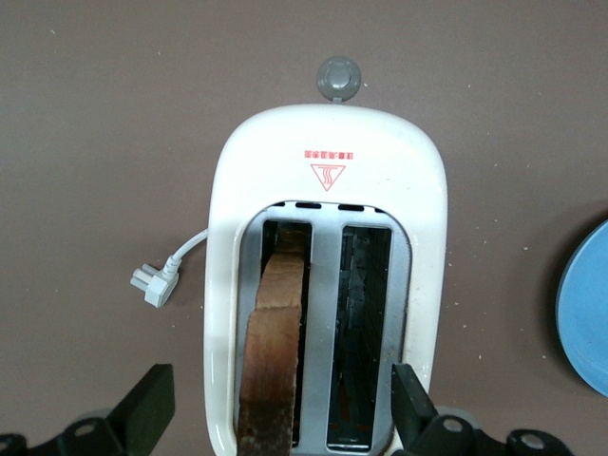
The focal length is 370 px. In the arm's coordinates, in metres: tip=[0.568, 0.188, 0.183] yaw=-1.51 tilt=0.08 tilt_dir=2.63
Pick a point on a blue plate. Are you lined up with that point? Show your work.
Blue plate: at (583, 287)
Where the gripper would land: (284, 371)
Gap right in the picture ~ 0.264 m
Gap up in the picture ~ -0.023 m, after correcting for the viewing angle (in raw pixels, the point is above the landing spot)
Picture right, in the arm's axes = (cos(yaw), sin(yaw)) = (cos(-1.51), sin(-1.51)) = (0.061, -0.998)
Picture up, in the arm's axes = (-sin(yaw), cos(yaw)) = (0.998, 0.061)
Move = gap right * picture right + gap up * picture up = 0.264 * (0.061, -0.998) + (-0.023) * (0.998, 0.061) = (-0.007, -0.265) m
Target = tip + move = (0.568, 0.188) + (-0.007, -0.265) = (0.561, -0.077) m
Distance to move = sqrt((-0.007)**2 + (-0.265)**2) = 0.265 m
Lined up (within 0.02 m)? 0.265 >= 0.02, so no
